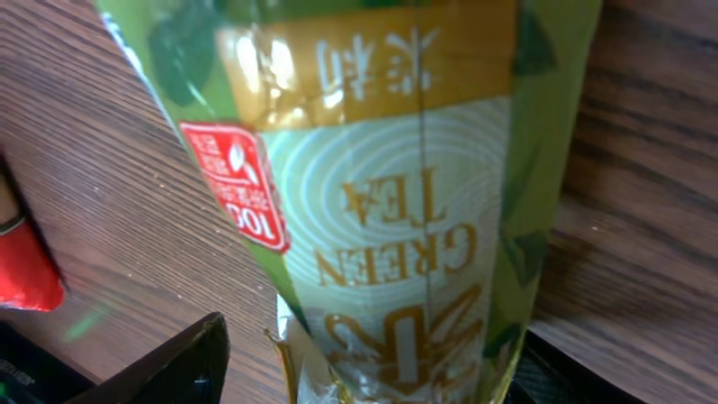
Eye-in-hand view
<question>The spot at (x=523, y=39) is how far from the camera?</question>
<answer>4cm</answer>
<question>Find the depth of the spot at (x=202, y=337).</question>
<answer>8cm</answer>
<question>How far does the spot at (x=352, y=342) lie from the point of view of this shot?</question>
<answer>6cm</answer>
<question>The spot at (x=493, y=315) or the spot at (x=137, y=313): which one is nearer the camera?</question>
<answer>The spot at (x=493, y=315)</answer>
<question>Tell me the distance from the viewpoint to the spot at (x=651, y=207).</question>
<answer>7cm</answer>
